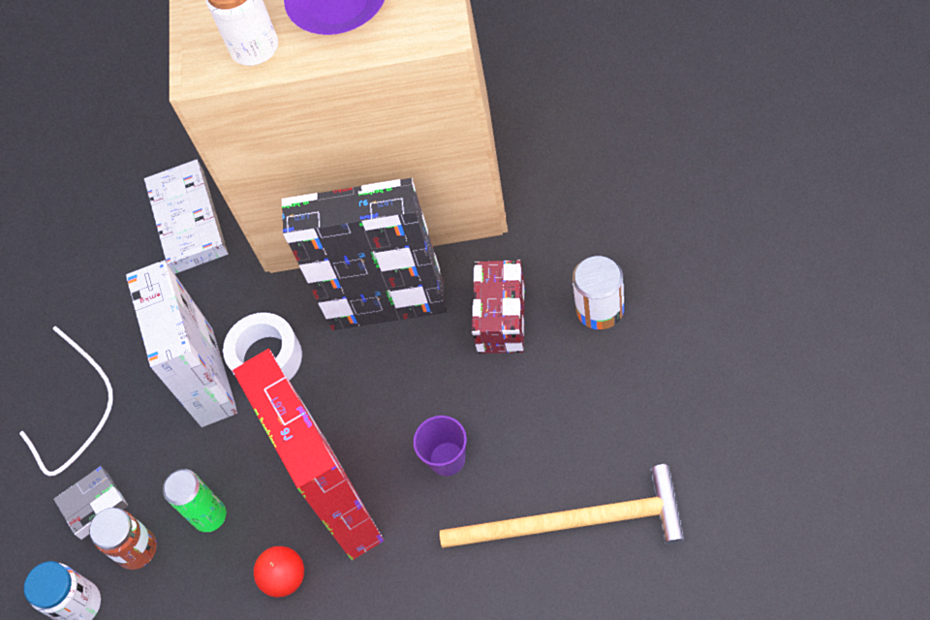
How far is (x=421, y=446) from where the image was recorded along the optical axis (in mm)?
1814

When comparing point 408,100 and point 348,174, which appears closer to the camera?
point 408,100

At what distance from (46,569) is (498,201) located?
2.794 ft

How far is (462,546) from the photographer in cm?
178.6

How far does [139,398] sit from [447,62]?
0.758 meters

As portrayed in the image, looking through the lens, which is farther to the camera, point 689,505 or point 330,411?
point 330,411

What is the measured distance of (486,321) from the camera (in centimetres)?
186.2

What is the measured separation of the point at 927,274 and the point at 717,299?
0.317 metres

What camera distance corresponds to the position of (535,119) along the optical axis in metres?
2.114

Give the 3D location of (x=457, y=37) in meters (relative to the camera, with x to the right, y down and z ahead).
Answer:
(-0.009, -0.356, 1.621)

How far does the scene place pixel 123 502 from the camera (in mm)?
1867

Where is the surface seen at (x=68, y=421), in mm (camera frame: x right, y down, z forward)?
(-627, 177, 1964)

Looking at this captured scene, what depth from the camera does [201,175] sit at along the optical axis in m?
2.108

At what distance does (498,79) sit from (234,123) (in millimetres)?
620

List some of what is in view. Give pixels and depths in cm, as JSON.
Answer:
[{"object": "jar", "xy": [122, 538], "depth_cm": 174.3}, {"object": "cup", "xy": [441, 445], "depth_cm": 185.8}]

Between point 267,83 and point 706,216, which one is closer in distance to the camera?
point 267,83

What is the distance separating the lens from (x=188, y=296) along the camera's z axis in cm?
189.2

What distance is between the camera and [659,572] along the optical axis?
5.685 ft
